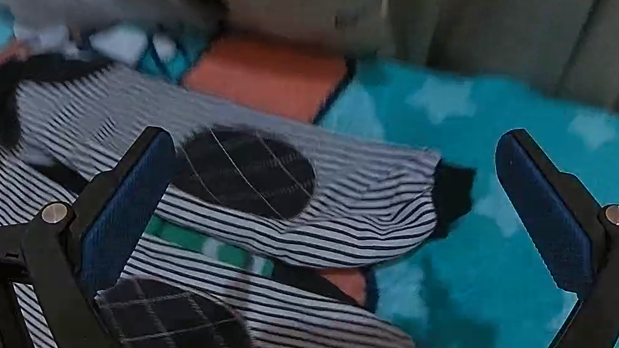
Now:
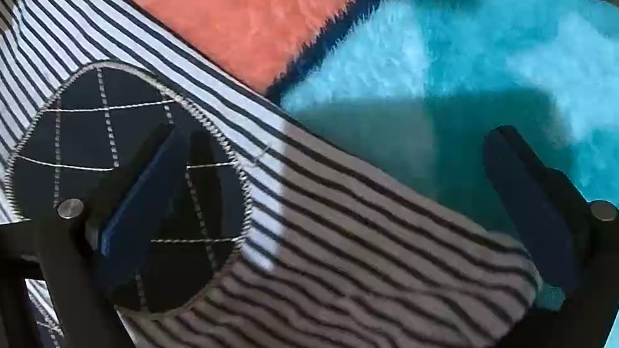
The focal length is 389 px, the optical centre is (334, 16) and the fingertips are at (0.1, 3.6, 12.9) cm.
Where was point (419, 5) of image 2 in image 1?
[366, 86]
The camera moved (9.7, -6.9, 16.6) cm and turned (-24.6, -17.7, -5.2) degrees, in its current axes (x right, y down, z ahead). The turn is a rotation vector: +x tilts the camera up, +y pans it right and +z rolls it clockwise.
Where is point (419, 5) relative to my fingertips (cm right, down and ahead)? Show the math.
Same point in image 1: (366, 86)
Lens distortion: small
With the camera's turn undone = (366, 86) rotated by (24.6, 17.7, 5.2) degrees = (498, -77)
Disparity in y = -77 - 5 = -82 px
Pixels from centre = -77 - 16 = -93 px
Depth = (focal length · move down - pixels from centre · move ahead) / disparity = (389 · (-6.9) - (-93) · 16.6) / (-82) = (-2684.1 - (-1543.8)) / (-82) = -1140.3 / (-82) = 13.9 cm
Right of the camera = (x - centre x) · depth / focal length = (419 - 334) · 13.9 / 389 = 3.0 cm
Down from the camera = (y - centre y) · depth / focal length = (5 - 16) · 13.9 / 389 = -0.4 cm
From the fingertips = (right, down, depth) - fingertips = (3.0, -0.4, 13.9) - (0.1, 3.6, 12.9) = (2.9, -4.0, 1.0) cm
If I closed now, would that point be between the fingertips? no
